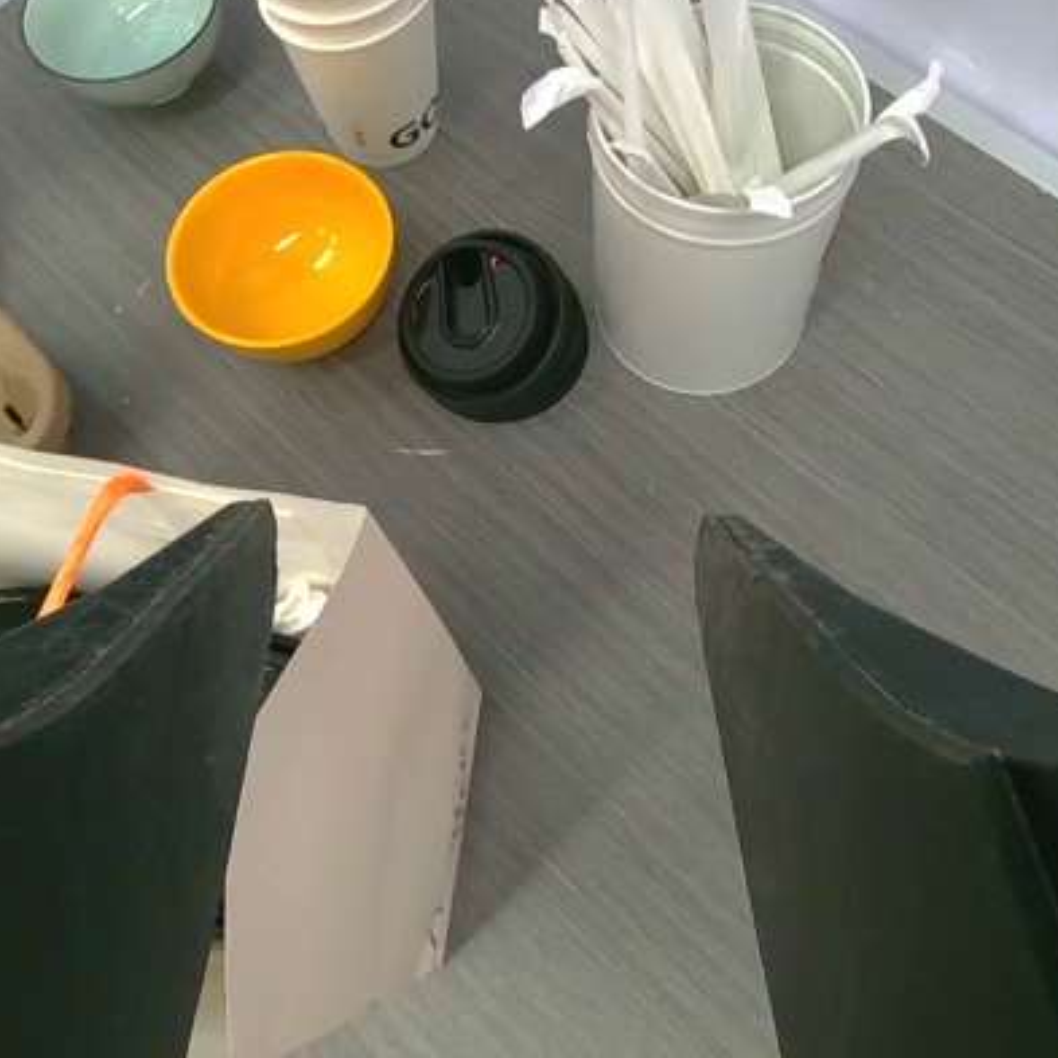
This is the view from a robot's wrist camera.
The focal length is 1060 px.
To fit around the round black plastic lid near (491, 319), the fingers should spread 9.4 centimetres.
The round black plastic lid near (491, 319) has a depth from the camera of 49.3 centimetres.
